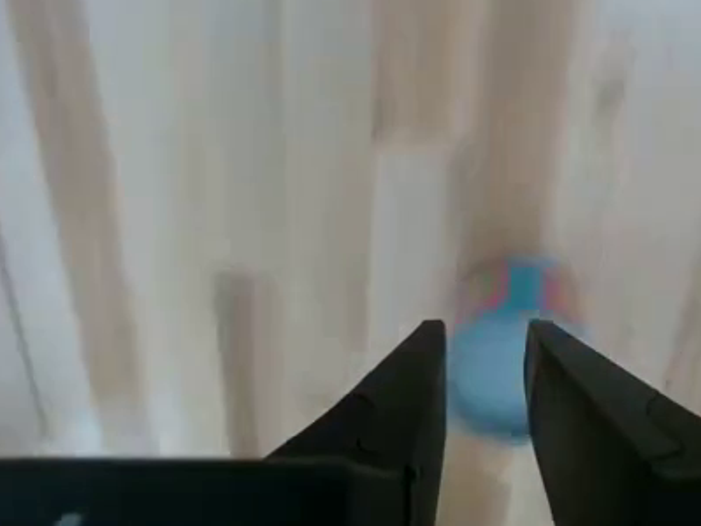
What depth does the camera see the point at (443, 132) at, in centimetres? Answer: 25.2
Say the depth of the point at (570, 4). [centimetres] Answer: 21.5
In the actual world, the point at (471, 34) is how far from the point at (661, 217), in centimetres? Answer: 11.6
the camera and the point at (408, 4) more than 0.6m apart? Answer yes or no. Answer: No.
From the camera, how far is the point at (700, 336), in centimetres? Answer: 25.6
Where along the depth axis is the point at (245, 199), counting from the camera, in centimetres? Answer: 29.4
